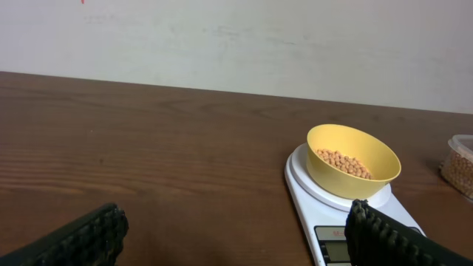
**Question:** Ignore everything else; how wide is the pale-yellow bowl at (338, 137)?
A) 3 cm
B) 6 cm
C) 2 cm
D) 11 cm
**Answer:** D

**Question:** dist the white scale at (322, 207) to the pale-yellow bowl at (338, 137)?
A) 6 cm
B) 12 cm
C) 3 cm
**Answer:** B

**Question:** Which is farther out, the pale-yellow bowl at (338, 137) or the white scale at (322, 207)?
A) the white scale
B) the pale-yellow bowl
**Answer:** B

